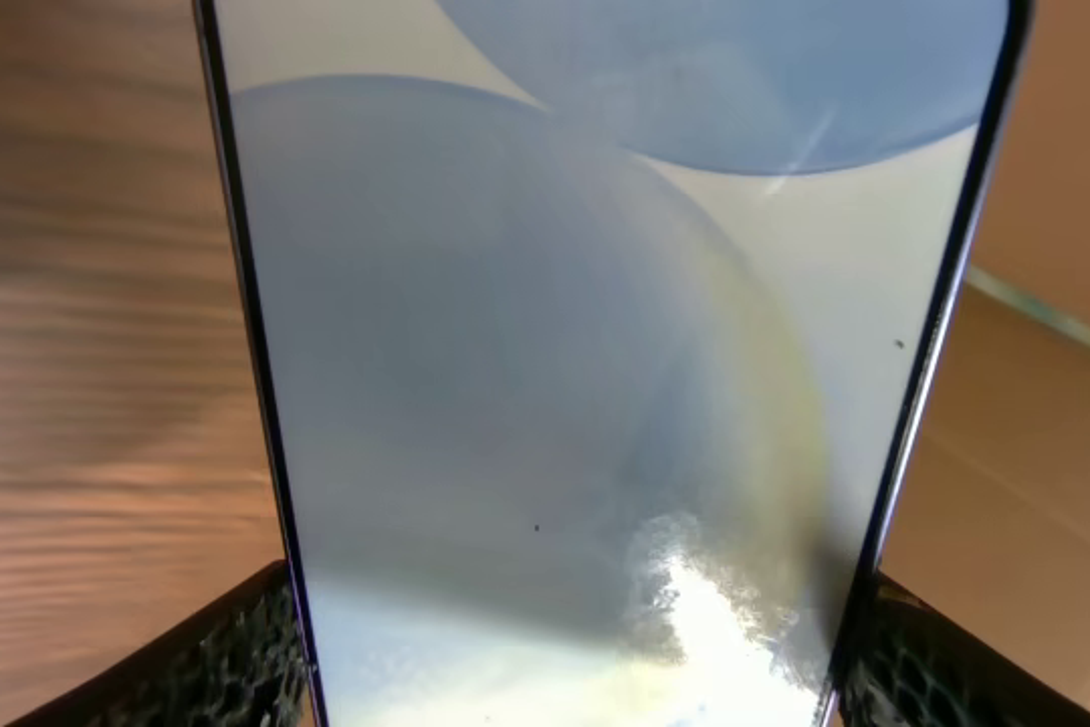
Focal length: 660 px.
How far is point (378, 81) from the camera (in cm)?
6.5
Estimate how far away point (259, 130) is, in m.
0.07
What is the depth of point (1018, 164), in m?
0.57
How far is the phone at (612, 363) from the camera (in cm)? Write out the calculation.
True span ~ 7.8 cm
Endpoints: (255, 363), (933, 363)
Span in pixels = 933 - 255 = 678 px
Depth = focal length * true span / span in pixels = 660 * 7.8 / 678 = 7.6 cm
